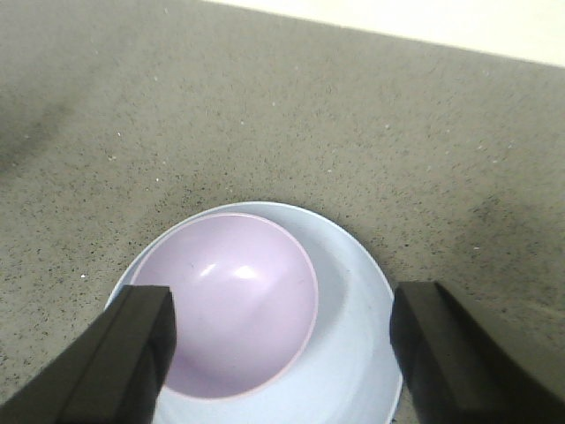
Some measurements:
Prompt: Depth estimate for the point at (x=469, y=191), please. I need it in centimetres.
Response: About 40.7 centimetres.

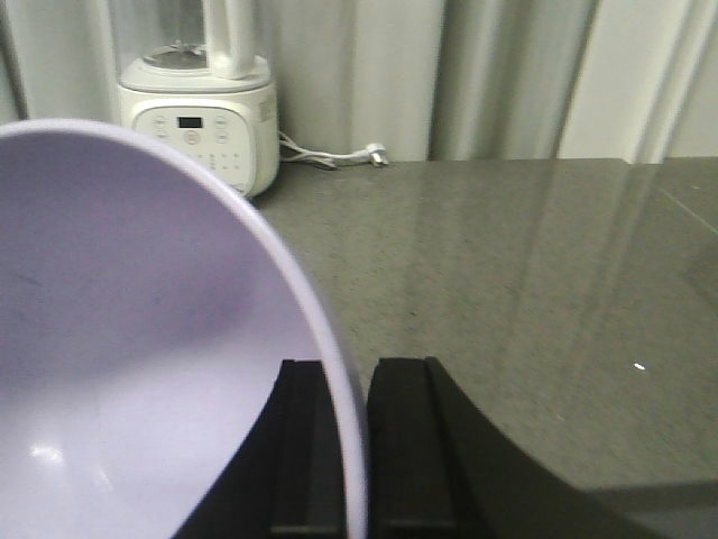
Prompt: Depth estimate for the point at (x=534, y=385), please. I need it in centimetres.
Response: About 51.6 centimetres.

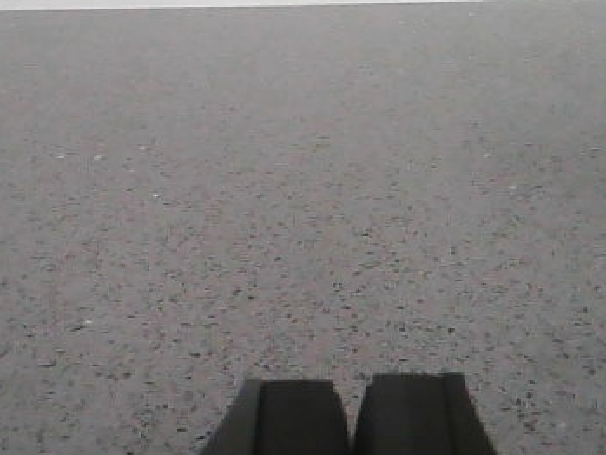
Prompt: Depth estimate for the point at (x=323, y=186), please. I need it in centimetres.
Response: About 38.3 centimetres.

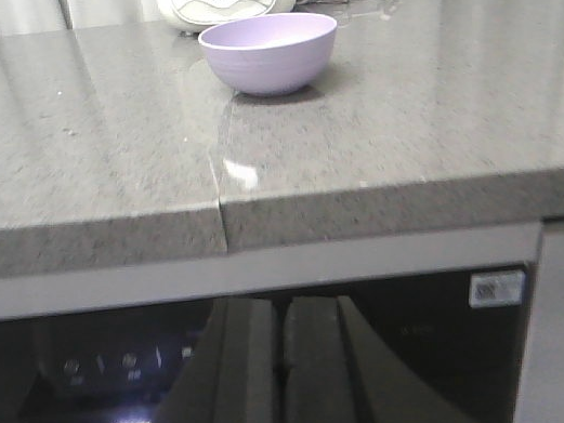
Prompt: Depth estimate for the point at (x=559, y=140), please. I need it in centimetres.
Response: About 37.9 centimetres.

